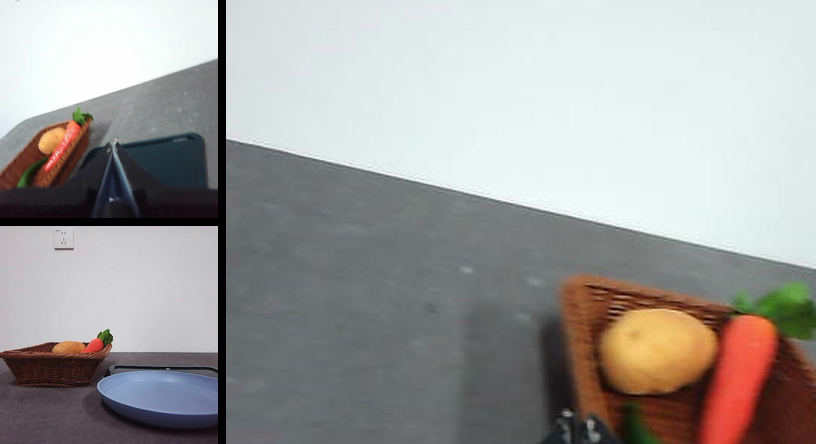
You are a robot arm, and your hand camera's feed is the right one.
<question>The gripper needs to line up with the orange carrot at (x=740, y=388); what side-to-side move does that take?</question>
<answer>right: 11.1 cm</answer>
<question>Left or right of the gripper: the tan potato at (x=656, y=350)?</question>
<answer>right</answer>
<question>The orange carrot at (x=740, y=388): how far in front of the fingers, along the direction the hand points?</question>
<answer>29.9 cm</answer>
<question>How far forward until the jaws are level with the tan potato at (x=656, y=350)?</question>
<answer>30.2 cm</answer>
